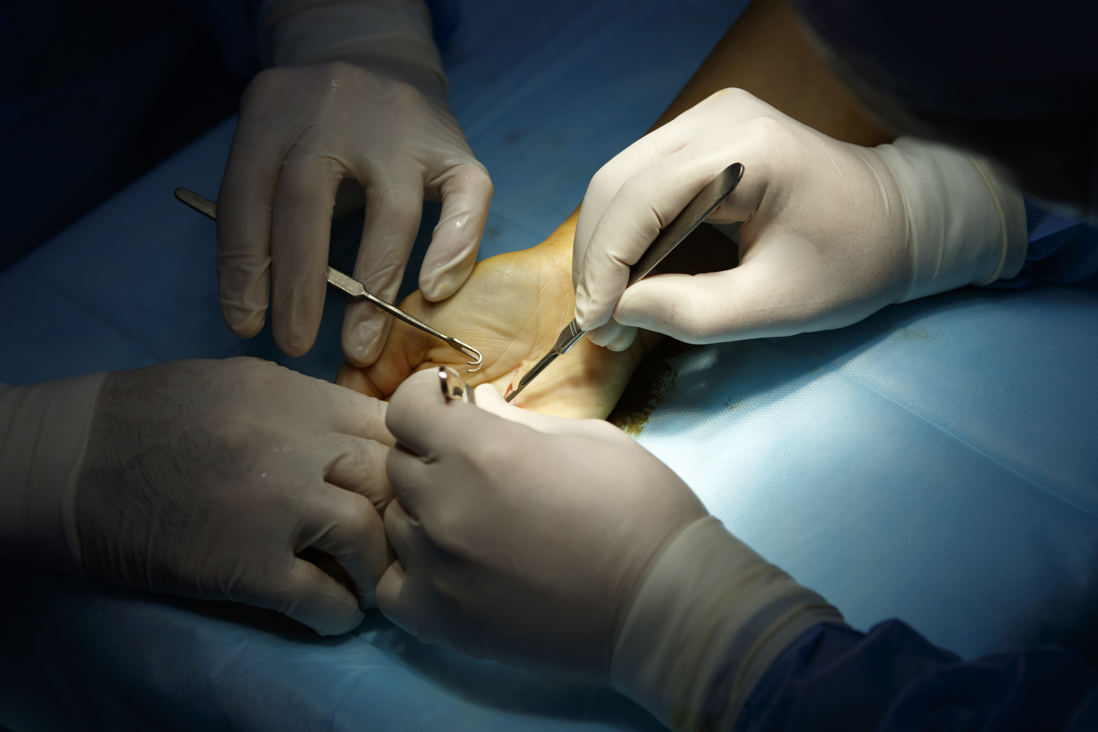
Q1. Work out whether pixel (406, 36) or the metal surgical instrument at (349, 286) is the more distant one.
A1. pixel (406, 36)

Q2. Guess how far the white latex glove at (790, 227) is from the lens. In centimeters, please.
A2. roughly 31.2 cm

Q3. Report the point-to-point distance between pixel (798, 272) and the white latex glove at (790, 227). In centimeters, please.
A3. roughly 1.9 cm

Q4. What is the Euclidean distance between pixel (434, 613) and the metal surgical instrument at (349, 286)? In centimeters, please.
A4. roughly 15.8 cm

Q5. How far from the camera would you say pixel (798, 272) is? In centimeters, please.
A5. roughly 31.1 cm

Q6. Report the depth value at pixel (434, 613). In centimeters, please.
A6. roughly 26.9 cm

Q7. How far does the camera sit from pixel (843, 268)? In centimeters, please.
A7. roughly 31.0 cm

